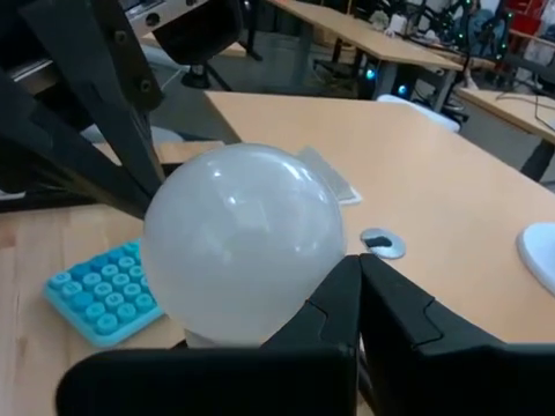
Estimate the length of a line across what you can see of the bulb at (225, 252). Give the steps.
True span ≈ 6.3 cm
Edges: (171, 317), (301, 163)
Apparent span = √((301 − 171)² + (317 − 163)²) = 202 px
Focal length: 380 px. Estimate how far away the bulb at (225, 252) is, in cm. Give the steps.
Depth = focal length × true span / apparent span = 380 × 6.3 / 202 = 11.9 cm
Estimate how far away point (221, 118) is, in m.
0.914
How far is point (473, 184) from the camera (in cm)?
96.4
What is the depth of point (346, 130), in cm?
105.2
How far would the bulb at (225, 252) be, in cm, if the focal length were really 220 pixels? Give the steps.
Depth = focal length × true span / apparent span = 220 × 6.3 / 202 = 6.9 cm
